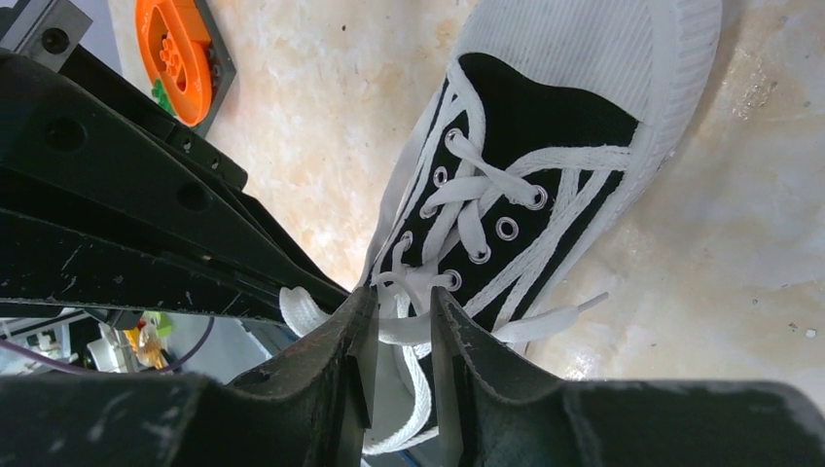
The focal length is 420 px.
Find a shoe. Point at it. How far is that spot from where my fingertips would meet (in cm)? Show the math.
Where the fingertips would meet: at (401, 294), depth: about 14.9 cm
Shoe: at (554, 122), depth: about 13.9 cm
Forward = object depth - fingertip depth = 13.9 - 14.9 = -1.0 cm
Right of the fingertips: about 5.1 cm
Down from the fingertips: about -5.8 cm
Distance = sqrt(forward^2 + right^2 + down^2) = sqrt((-1.0)^2 + 5.1^2 + (-5.8)^2) = 7.8 cm
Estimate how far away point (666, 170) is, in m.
0.159
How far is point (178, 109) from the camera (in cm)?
41.3
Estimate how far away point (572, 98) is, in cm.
13.4
